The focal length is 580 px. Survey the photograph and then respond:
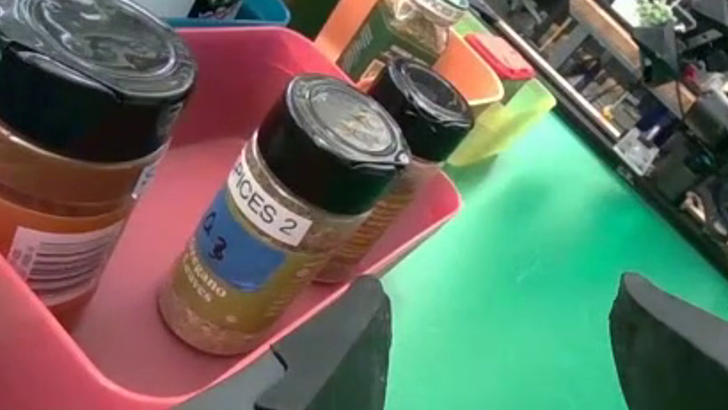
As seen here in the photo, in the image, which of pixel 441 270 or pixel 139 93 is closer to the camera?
pixel 139 93

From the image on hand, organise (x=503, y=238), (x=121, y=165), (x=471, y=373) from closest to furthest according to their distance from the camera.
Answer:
(x=121, y=165)
(x=471, y=373)
(x=503, y=238)

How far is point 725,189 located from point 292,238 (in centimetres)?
63.8

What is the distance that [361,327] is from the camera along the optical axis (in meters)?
0.083

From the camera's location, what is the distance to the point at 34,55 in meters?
0.150

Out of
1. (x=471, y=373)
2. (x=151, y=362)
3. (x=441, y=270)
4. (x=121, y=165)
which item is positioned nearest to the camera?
(x=121, y=165)

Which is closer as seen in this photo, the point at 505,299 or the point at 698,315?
the point at 698,315

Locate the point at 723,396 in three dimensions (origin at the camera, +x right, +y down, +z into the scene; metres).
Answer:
(0.043, 0.023, 0.063)

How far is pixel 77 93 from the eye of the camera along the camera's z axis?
0.154m

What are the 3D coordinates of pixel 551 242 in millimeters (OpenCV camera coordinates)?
(140, 28, 416)

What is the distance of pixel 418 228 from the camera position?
11.10 inches

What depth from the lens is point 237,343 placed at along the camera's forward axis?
232mm

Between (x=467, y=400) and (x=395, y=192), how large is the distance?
10.3 cm

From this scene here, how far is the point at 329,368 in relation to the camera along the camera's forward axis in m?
0.070

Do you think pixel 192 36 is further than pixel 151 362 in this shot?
Yes

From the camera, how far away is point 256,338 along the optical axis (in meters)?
0.236

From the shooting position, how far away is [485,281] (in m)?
0.338

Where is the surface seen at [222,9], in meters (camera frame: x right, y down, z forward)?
(-0.067, -0.094, 0.289)

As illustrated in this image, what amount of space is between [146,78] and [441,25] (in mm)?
239

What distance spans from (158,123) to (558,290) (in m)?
0.287

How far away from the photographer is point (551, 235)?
0.425 meters

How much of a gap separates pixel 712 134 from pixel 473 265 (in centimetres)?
45.1
